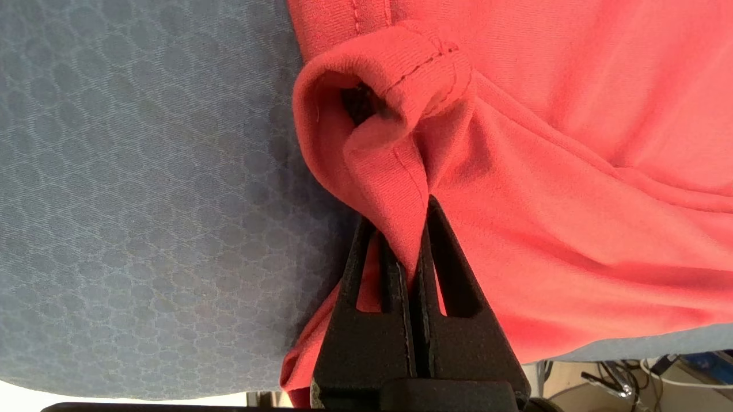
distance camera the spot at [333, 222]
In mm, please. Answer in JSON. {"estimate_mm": 116}
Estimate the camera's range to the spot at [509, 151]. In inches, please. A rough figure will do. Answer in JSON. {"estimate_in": 5}
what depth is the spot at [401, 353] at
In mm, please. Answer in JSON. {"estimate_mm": 75}
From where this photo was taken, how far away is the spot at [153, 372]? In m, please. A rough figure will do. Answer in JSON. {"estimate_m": 0.14}
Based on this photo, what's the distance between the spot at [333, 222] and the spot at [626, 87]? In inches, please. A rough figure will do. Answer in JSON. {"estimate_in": 4}
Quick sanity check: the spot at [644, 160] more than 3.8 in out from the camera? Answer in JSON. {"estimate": true}
